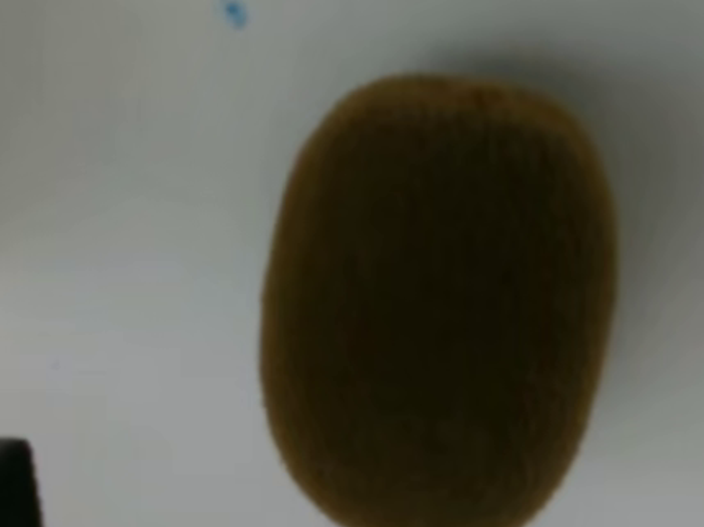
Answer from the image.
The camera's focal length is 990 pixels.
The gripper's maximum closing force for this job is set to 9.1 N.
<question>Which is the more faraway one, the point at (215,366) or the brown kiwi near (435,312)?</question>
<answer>point at (215,366)</answer>
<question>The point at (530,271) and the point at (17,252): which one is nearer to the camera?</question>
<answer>point at (530,271)</answer>
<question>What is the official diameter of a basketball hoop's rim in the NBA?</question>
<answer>18 inches (about 46 cm)</answer>
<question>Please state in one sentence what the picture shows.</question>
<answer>The picture shows a close view of a brown, fuzzy, oval fruit that appears to be a kiwi, resting on a pale surface with a small blue mark near the top and a dark shape at the lower left edge.</answer>
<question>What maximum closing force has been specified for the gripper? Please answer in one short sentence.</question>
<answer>The maximum closing force is set to 9.1 N.</answer>
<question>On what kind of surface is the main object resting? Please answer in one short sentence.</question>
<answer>It is resting on a plain, whitish-grey surface.</answer>
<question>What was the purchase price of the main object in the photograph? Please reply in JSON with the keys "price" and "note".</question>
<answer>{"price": null, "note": "The price cannot be determined from the photograph."}</answer>
